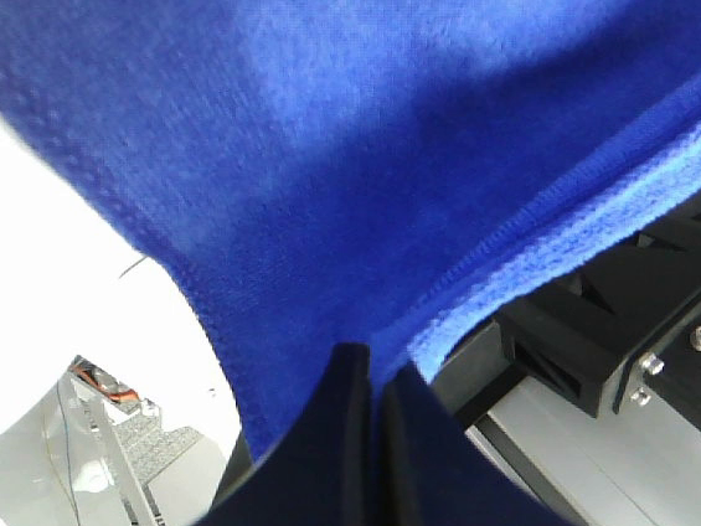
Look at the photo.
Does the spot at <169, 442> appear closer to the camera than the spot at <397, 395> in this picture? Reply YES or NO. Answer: NO
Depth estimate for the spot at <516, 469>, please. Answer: Around 0.367 m.
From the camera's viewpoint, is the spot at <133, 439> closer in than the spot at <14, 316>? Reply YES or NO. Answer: NO
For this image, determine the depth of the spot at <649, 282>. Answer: Maybe 0.267 m.
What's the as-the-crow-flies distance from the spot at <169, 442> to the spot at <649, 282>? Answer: Just about 1.191 m.
